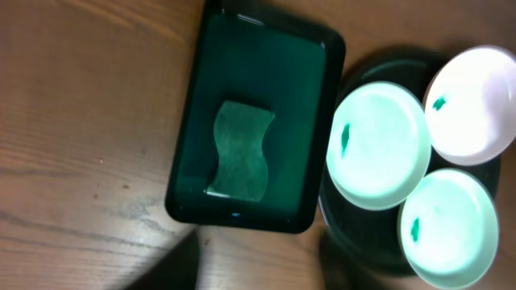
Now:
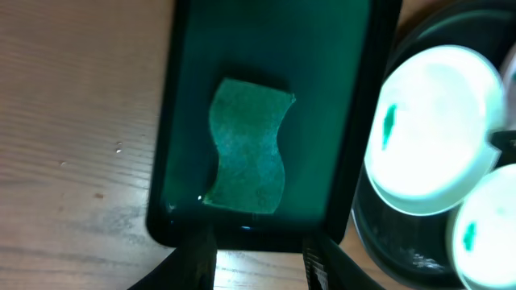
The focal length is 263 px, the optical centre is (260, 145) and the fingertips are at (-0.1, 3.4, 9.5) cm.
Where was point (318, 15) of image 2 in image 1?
[290, 59]
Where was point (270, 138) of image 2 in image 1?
[257, 143]
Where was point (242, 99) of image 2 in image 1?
[237, 114]
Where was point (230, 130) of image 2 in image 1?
[228, 137]
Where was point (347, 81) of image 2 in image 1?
[312, 105]
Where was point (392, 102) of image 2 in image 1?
[346, 122]
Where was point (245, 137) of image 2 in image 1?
[239, 142]
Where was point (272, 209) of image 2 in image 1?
[258, 197]
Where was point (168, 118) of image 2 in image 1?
[182, 129]
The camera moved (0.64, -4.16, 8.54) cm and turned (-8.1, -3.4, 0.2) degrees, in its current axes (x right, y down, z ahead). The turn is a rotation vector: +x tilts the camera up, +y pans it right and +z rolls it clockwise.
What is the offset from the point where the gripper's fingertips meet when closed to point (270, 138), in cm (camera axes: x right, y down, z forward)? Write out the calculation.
Same point in image 1: (257, 143)
Lens distortion: small
Corrected for the turn = (257, 143) rotated by (8.1, 3.4, -0.2) degrees = (273, 105)
Disparity in y = 105 − 138 = -33 px
Pixels from centre = 105 − 145 = -40 px
Depth = (focal length × move down − pixels from centre × move ahead) / disparity = (263 × (-4.16) − (-40) × 8.54) / (-33) = (-1094.08 − (-341.6)) / (-33) = -752.48 / (-33) = 22.8 cm
Right of the camera = (x − centre x) × depth / focal length = (270 − 260) × 22.8 / 263 = 0.9 cm
Down from the camera = (y − centre y) × depth / focal length = (138 − 145) × 22.8 / 263 = -0.6 cm
Offset = (right, down, depth) − fingertips = (0.9, -0.6, 22.8) − (-0.1, 3.4, 9.5) = (1.0, -4.0, 13.3) cm
Between the fingers? no
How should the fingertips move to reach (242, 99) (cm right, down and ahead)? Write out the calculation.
Same point in image 1: (237, 114)
Lens distortion: small
Corrected for the turn = (237, 114) rotated by (8.1, 3.4, -0.2) degrees = (252, 76)
Disparity in y = 76 − 99 = -23 px
Pixels from centre = 76 − 145 = -69 px
Depth = (focal length × move down − pixels from centre × move ahead) / disparity = (263 × (-4.16) − (-69) × 8.54) / (-23) = (-1094.08 − (-589.26)) / (-23) = -504.82 / (-23) = 21.9 cm
Right of the camera = (x − centre x) × depth / focal length = (242 − 260) × 21.9 / 263 = -1.5 cm
Down from the camera = (y − centre y) × depth / focal length = (99 − 145) × 21.9 / 263 = -3.8 cm
Offset = (right, down, depth) − fingertips = (-1.5, -3.8, 21.9) − (-0.1, 3.4, 9.5) = (-1.4, -7.2, 12.4) cm
Between the fingers? no
